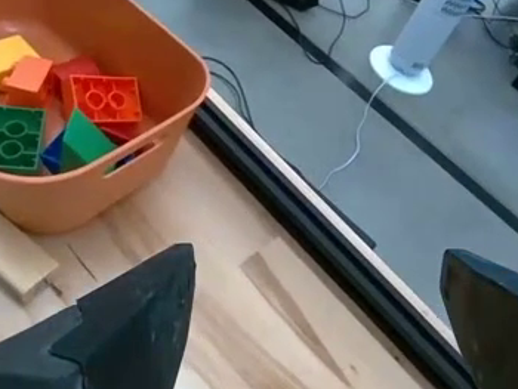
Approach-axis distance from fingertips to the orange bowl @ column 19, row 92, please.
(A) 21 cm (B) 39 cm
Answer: A
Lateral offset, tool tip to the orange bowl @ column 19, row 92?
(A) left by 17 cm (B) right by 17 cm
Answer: A
